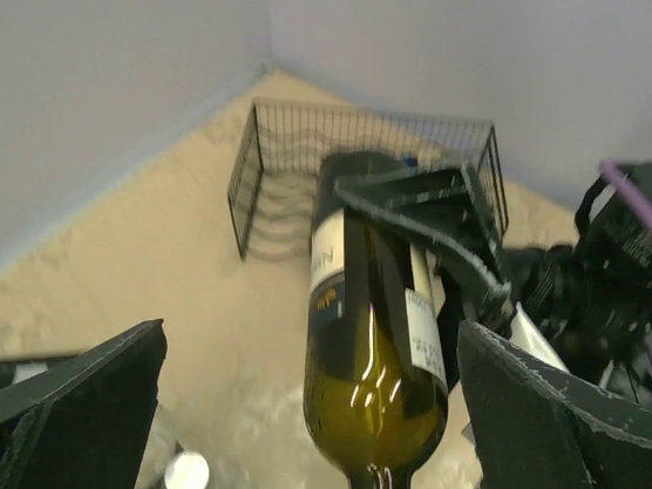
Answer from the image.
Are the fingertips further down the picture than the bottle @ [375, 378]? No.
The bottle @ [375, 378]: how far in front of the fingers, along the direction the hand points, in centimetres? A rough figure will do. 3 centimetres.
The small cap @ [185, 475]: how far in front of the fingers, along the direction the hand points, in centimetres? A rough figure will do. 4 centimetres.
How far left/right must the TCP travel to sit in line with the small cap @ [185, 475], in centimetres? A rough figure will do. 10 centimetres left.
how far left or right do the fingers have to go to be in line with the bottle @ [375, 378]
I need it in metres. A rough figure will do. 0.03 metres right.
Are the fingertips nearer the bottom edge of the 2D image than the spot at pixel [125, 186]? Yes.
